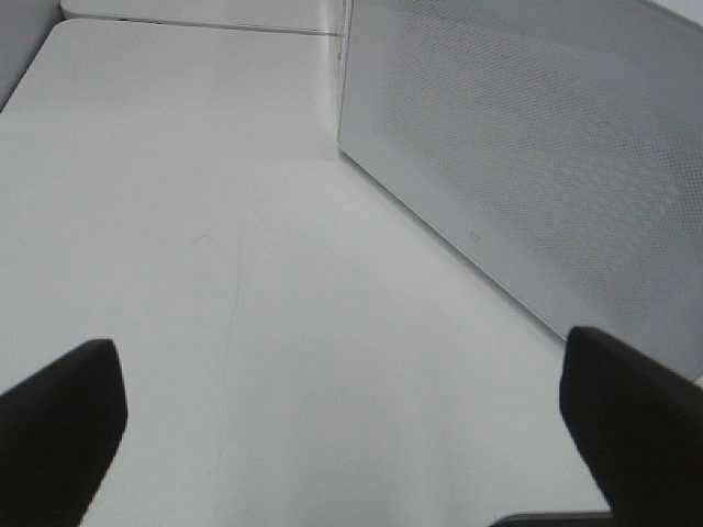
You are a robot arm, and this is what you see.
1. How far do I shift left or right to line up with the white microwave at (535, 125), in inches? A rough figure will do.
5 to the right
